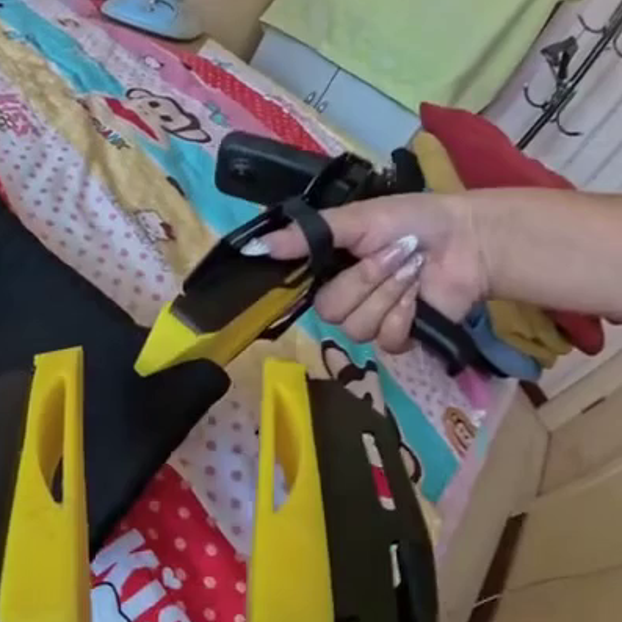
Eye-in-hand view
- How long would a straight line from point (442, 79) to point (441, 30) be in cm?
- 22 centimetres
- Say the depth of point (461, 610). Use cm.
- 130 centimetres
- Let me know the depth of point (495, 563). Use cm.
- 151 centimetres
- What depth does the camera see point (409, 94) at in cm?
- 186 centimetres
- Depth estimate for point (133, 115), please. Use cm.
- 65 centimetres
